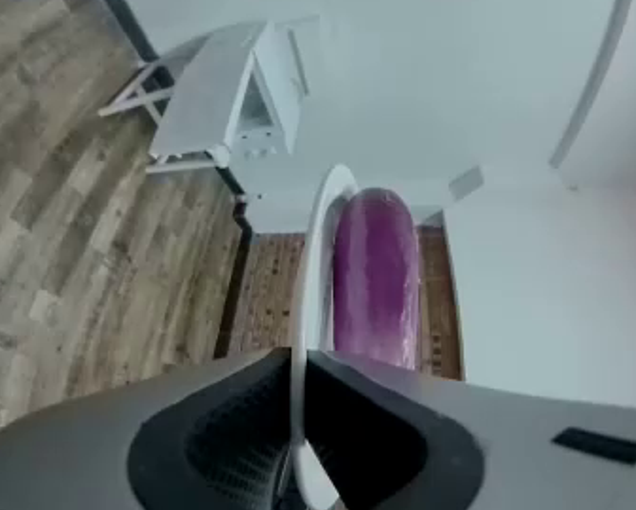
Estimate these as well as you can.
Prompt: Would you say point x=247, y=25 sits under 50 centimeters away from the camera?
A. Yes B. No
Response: B

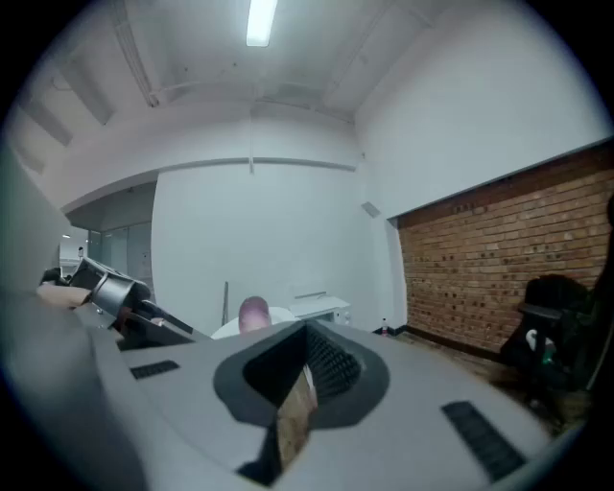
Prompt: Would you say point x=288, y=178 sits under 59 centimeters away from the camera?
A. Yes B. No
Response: B

